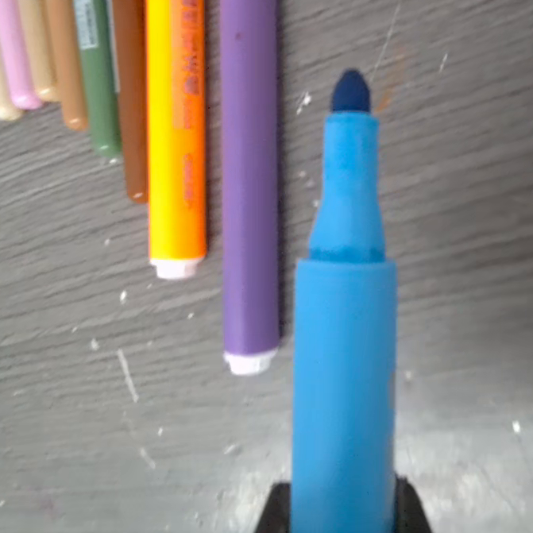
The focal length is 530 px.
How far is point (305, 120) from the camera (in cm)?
14.7
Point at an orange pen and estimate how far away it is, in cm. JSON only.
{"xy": [176, 53], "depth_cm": 14.3}
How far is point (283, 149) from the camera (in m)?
0.150
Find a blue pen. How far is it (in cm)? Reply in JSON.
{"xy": [343, 341], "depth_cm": 7.0}
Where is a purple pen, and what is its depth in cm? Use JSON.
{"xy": [249, 152], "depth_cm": 14.0}
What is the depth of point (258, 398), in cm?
16.1
